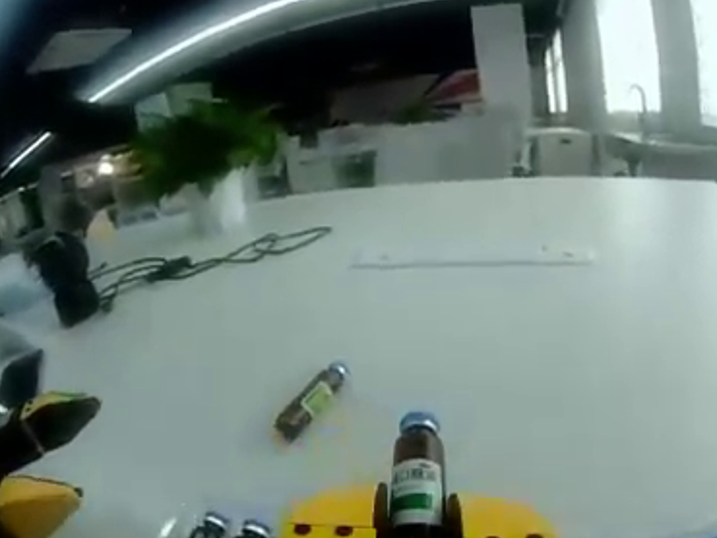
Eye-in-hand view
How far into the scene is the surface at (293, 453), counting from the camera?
230 mm
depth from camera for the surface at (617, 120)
3144 mm
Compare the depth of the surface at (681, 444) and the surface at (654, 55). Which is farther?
the surface at (654, 55)
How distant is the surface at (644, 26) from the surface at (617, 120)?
1203 mm
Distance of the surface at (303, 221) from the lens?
878 mm
